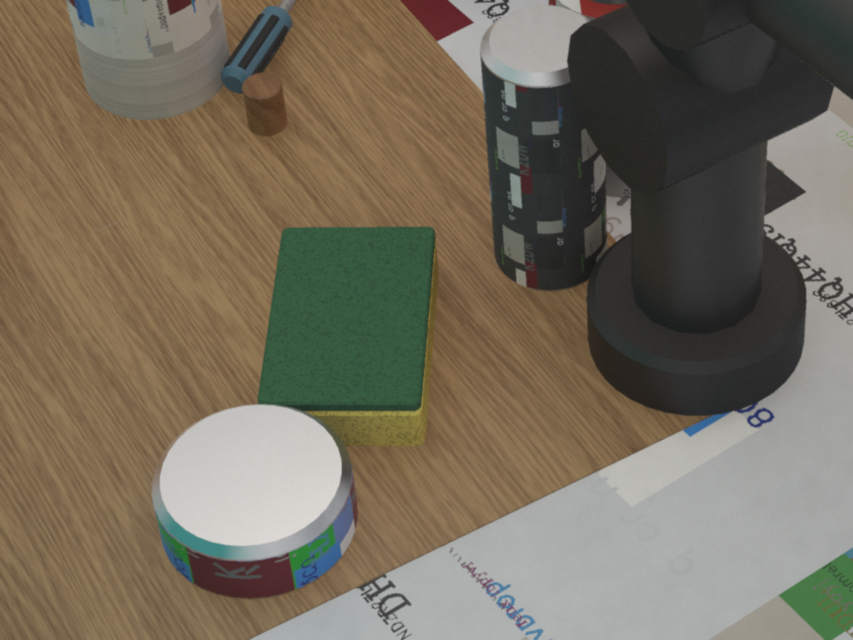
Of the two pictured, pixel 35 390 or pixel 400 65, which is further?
pixel 400 65

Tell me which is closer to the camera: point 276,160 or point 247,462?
point 247,462

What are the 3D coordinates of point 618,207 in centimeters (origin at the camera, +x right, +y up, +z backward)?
(9.2, 5.4, -118.8)

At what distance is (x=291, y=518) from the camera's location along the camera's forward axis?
3.357 ft

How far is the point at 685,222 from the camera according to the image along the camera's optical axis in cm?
103.1

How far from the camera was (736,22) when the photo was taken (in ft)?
2.971

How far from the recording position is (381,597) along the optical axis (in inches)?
40.84

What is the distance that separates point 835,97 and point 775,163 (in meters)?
0.057

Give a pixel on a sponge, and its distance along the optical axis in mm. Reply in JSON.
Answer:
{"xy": [354, 331], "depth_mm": 1100}

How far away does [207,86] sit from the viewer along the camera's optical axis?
1254 mm

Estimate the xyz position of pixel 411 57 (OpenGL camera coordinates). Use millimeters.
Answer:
(-8, 135, -1272)

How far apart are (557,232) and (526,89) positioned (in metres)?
0.086

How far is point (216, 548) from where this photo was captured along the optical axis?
1.017 metres

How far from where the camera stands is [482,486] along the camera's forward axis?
107.3cm

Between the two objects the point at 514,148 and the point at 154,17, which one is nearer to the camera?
the point at 514,148

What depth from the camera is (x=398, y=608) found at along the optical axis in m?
1.033

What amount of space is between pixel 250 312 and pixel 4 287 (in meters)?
0.121

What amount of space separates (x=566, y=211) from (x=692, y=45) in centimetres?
20.8

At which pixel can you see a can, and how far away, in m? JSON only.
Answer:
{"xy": [255, 501], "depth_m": 1.031}
